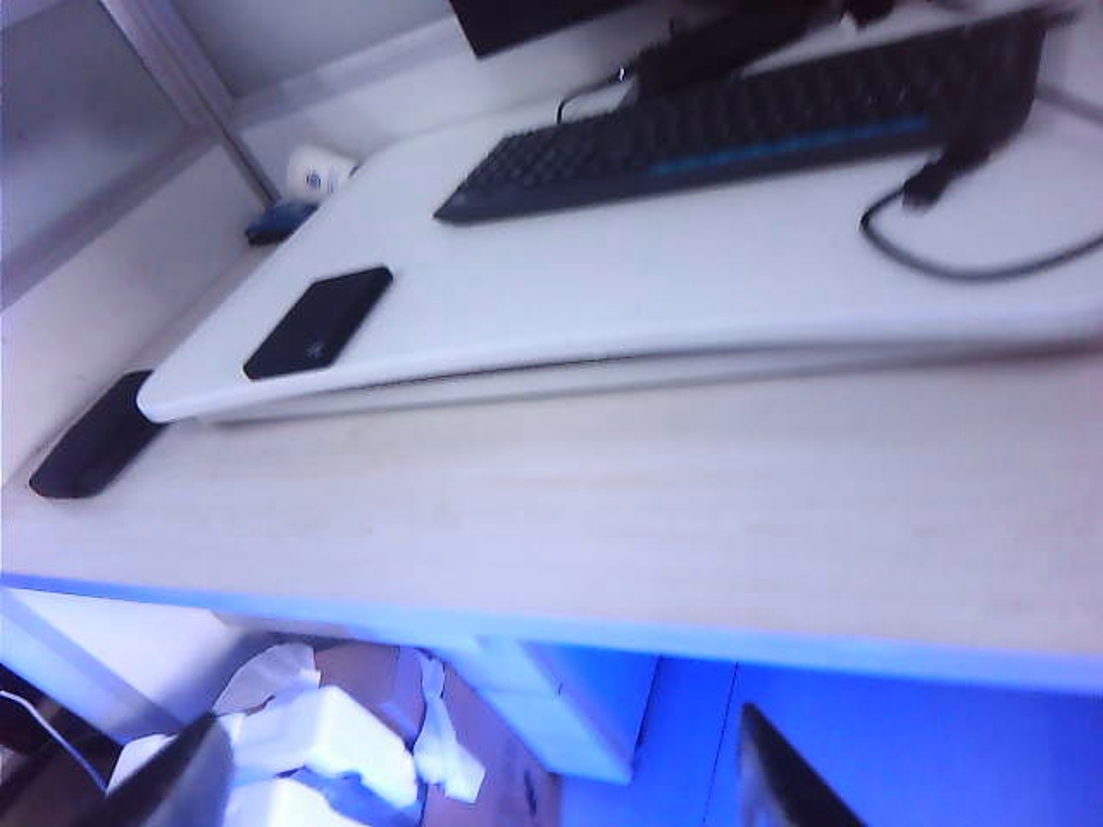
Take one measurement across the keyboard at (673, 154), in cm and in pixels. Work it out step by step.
True size ~ 42.9 cm
Endpoints: (438, 209), (1036, 70)
Apparent size = sqrt((1036 - 438)**2 + (209 - 70)**2) = 614 px
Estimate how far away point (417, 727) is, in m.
0.849
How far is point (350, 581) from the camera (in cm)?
46.7
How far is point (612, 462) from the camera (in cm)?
45.0
